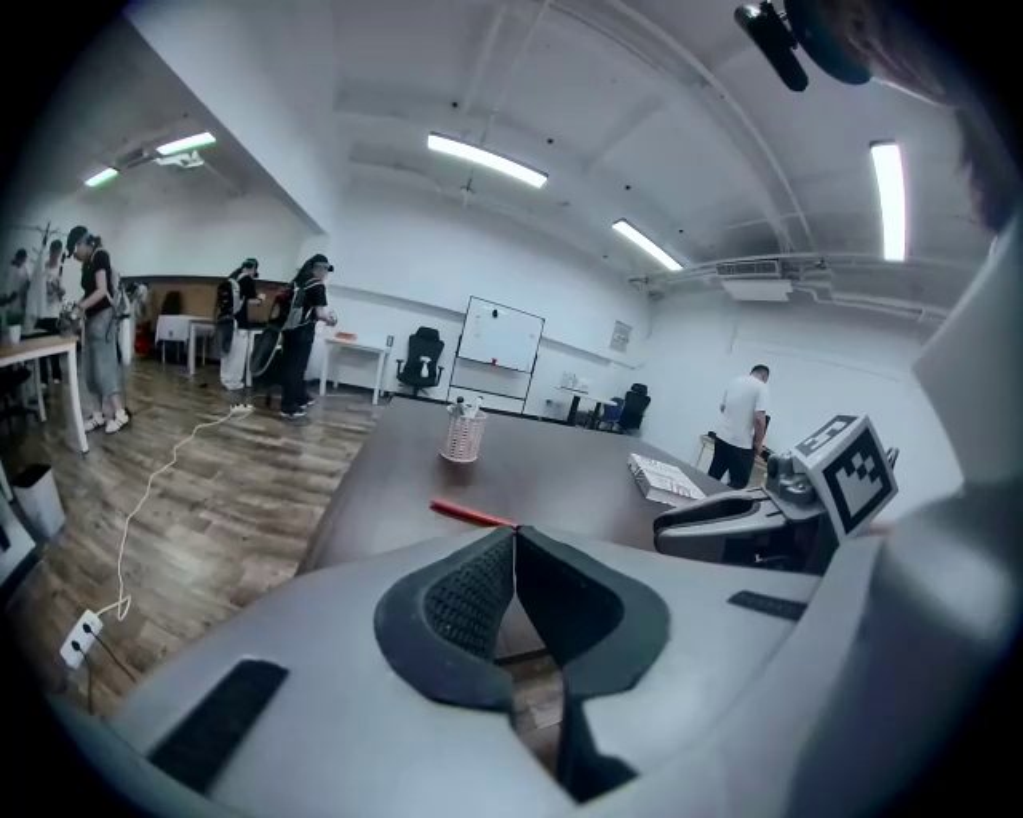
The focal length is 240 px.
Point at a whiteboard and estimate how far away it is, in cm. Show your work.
Position in the image: (502, 336)
Opposite edges: (464, 326), (537, 346)
Size in the image = sqrt((537 - 464)**2 + (346 - 326)**2) = 76 px
Real size ~ 113.7 cm
Distance = focal length * real size / size in the image = 240 * 113.7 / 76 = 359.1 cm
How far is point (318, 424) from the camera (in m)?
1.94
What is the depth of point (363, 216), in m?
2.51
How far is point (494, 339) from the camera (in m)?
3.46
